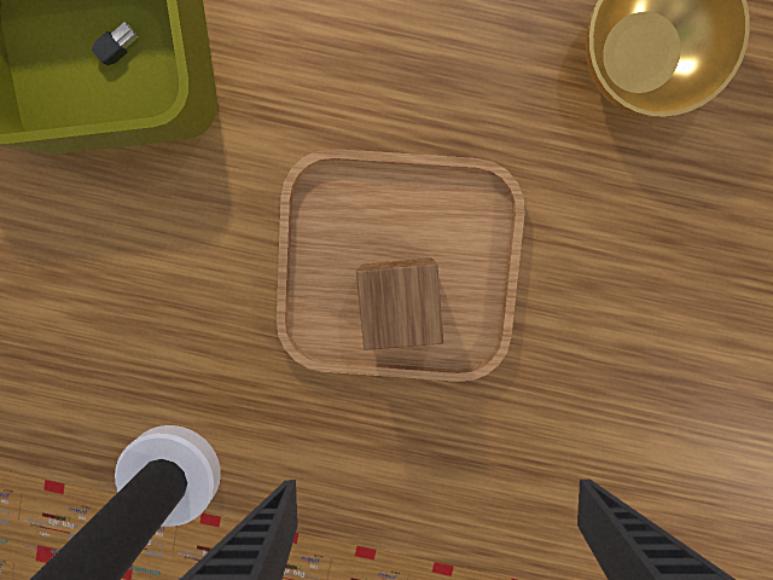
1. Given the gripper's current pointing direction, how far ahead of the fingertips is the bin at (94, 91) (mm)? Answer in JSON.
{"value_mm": 315}
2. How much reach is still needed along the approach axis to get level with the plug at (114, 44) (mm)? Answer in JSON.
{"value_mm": 304}
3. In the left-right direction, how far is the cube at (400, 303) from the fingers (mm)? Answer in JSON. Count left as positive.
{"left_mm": 4}
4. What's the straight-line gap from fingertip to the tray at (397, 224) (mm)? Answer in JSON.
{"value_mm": 316}
